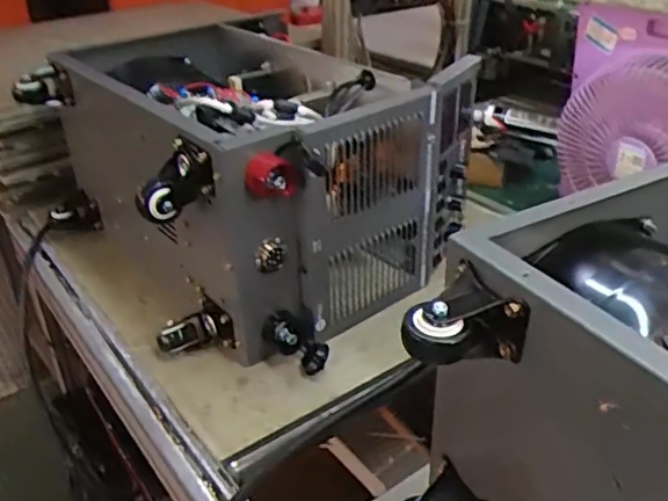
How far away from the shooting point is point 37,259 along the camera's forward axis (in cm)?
105.5

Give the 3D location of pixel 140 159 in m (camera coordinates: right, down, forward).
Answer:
(-0.250, -0.118, 0.853)

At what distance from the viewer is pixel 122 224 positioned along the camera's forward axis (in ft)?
3.166

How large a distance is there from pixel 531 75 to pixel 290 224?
1097 mm

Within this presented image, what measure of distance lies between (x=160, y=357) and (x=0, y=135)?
0.524 meters

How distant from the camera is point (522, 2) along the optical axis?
1576mm

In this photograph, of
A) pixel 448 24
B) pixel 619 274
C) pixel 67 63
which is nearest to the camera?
pixel 619 274

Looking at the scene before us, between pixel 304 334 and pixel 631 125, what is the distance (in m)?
0.521

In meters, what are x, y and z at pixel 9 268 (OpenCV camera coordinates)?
(-1.105, 0.061, 2.236)

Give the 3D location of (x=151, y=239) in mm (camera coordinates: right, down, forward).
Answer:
(-254, -15, 914)

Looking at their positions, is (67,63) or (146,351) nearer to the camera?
(146,351)

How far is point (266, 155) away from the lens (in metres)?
0.673

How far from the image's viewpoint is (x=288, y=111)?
817 millimetres

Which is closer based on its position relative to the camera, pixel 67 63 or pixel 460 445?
pixel 460 445

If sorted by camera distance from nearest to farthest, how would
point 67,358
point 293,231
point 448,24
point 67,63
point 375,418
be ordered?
1. point 293,231
2. point 67,63
3. point 375,418
4. point 67,358
5. point 448,24

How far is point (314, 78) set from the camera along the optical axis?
3.426 feet

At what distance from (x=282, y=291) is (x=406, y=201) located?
194 millimetres

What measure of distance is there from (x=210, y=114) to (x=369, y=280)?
13.26 inches

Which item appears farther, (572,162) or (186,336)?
(572,162)

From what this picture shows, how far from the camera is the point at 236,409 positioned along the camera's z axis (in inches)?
29.06

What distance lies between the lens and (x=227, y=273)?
0.786m

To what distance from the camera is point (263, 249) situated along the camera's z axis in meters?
0.742

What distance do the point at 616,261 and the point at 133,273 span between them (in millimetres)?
677
